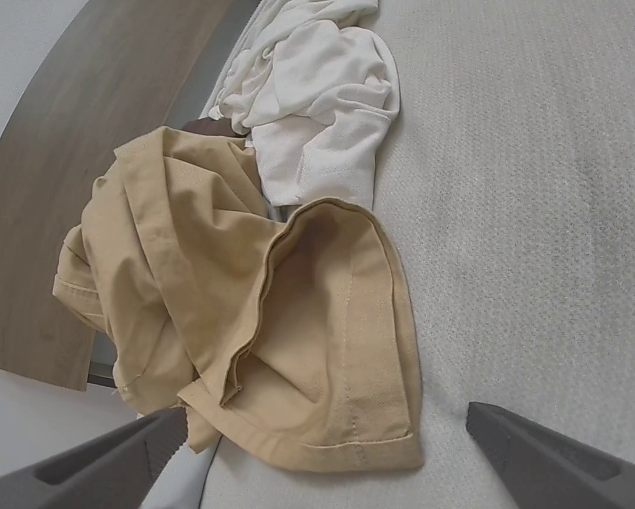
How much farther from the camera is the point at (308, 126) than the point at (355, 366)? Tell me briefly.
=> About 3.1 in.
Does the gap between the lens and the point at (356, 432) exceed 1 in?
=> yes
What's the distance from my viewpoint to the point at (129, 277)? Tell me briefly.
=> Roughly 5.5 in from the viewpoint.
